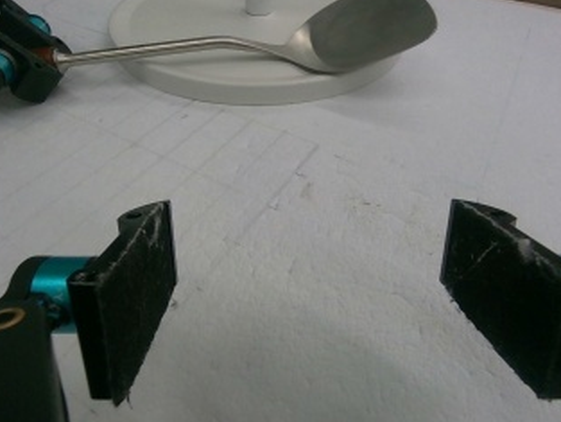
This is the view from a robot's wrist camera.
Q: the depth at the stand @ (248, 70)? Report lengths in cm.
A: 22.0
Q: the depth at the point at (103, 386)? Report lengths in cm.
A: 6.7
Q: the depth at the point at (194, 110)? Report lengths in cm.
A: 21.1
